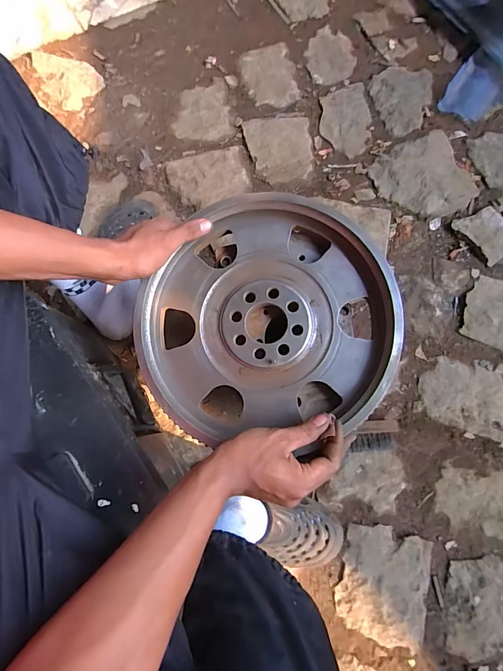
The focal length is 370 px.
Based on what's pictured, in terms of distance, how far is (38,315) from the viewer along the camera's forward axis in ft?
1.59

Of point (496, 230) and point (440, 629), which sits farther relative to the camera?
point (496, 230)

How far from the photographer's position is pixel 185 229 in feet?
1.43

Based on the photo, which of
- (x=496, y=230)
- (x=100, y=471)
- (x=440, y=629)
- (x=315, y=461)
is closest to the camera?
(x=315, y=461)

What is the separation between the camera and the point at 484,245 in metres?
0.76

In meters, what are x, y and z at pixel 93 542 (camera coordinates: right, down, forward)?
(-0.150, 0.196, 0.352)

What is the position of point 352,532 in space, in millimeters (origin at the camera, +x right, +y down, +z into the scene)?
(178, 348, 658)

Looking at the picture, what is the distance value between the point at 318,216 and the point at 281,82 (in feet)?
1.94

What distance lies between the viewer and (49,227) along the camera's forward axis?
0.36 m

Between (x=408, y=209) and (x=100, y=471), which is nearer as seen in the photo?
(x=100, y=471)

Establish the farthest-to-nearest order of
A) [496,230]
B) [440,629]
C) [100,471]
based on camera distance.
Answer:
[496,230] > [440,629] > [100,471]

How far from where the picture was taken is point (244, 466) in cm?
36.3

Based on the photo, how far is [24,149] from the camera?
1.422 feet

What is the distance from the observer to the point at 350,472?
0.68 m

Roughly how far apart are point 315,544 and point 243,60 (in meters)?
1.02

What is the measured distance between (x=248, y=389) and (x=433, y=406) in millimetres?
444

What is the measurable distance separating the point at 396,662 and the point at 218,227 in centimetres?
75.6

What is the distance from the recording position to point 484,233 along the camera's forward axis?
0.76 meters

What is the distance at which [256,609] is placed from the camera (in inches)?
15.33

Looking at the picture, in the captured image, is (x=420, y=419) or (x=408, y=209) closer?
(x=420, y=419)

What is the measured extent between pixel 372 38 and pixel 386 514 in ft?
3.42

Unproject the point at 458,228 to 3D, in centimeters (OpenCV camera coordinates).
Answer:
(43.0, -22.2, 77.4)

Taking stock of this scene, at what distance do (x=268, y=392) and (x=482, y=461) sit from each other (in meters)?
0.51
